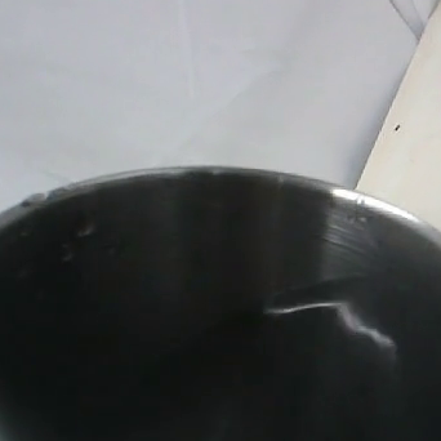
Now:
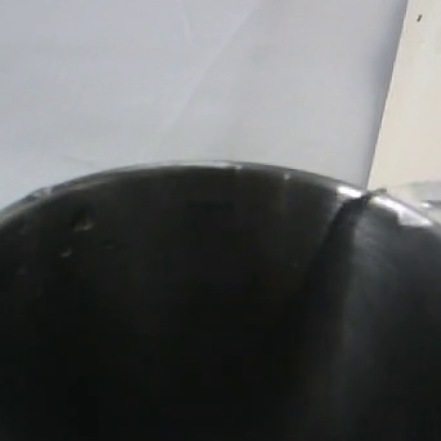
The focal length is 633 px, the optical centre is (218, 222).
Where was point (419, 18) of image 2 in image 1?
[397, 128]
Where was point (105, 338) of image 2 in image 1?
[122, 348]
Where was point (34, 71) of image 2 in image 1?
[39, 85]
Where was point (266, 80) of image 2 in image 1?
[251, 147]
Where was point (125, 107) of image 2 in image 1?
[117, 140]
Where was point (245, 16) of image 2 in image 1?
[245, 84]
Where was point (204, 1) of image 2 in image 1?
[211, 62]
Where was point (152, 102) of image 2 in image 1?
[143, 141]
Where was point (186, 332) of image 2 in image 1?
[194, 358]
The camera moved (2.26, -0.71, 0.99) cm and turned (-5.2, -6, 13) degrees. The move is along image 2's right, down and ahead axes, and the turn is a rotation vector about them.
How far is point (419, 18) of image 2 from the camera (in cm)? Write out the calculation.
Same point in image 1: (397, 128)
Lens distortion: small
Without the rotation = (397, 128) rotated by (5.2, 6, -13) degrees = (441, 16)
Disparity in x = 441 − 419 = 22 px
Pixels from centre = 441 − 218 = 223 px
Depth = (focal length × move right − pixels from centre × move ahead) ÷ disparity = (633 × 2.26 − 223 × 0.99) ÷ 22 = (1430.58 − 220.77) ÷ 22 = 1209.81 ÷ 22 = 55.0 cm
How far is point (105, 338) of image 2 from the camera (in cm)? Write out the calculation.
Same point in image 1: (122, 348)
Lens distortion: small
Without the rotation = (122, 348) rotated by (5.2, 6, -13) degrees = (213, 299)
Disparity in x = 213 − 105 = 108 px
Pixels from centre = 213 − 218 = -5 px
Depth = (focal length × move right − pixels from centre × move ahead) ÷ disparity = (633 × 2.26 − (-5) × 0.99) ÷ 108 = (1430.58 − (-4.95)) ÷ 108 = 1435.53 ÷ 108 = 13.3 cm
